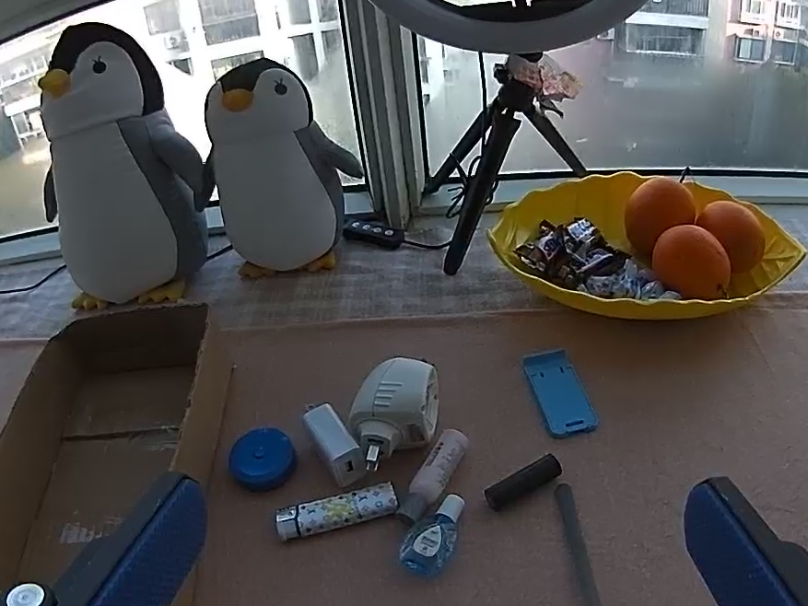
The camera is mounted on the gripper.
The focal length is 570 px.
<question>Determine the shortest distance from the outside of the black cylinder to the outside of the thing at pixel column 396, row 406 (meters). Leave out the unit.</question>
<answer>0.05</answer>
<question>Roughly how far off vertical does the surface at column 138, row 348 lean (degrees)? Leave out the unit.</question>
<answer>9</answer>
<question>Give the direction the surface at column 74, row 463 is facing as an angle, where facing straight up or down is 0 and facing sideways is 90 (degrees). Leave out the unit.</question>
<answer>2</answer>
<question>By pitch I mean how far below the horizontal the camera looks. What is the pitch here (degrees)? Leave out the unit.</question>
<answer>38</answer>
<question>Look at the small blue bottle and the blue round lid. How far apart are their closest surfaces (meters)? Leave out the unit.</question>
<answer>0.10</answer>
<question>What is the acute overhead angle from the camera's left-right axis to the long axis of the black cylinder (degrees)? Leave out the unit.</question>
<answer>25</answer>
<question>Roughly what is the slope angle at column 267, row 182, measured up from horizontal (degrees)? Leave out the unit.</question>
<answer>80</answer>
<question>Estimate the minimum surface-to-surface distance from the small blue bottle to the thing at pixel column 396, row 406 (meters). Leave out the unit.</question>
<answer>0.04</answer>
